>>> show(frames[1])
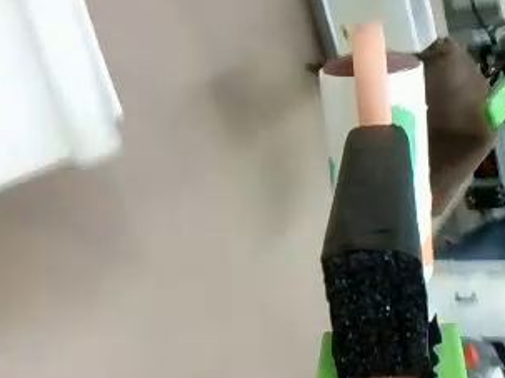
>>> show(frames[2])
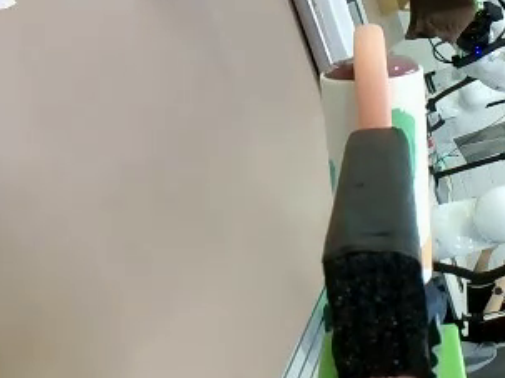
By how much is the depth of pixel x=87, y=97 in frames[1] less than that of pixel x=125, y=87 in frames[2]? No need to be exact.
124 mm

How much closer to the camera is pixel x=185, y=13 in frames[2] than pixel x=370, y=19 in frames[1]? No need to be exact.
214 mm

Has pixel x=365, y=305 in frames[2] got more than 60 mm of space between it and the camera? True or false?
True

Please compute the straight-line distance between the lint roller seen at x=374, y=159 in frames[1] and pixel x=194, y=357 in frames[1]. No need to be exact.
365 mm

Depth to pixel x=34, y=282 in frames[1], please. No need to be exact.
361 mm

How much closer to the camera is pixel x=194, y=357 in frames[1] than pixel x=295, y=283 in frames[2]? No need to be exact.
137 mm

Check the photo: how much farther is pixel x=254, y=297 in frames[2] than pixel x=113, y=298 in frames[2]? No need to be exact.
164 mm

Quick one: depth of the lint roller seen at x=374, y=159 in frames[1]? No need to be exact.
138 mm

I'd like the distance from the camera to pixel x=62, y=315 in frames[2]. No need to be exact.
305 mm

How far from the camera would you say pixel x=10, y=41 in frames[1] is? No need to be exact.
290 mm

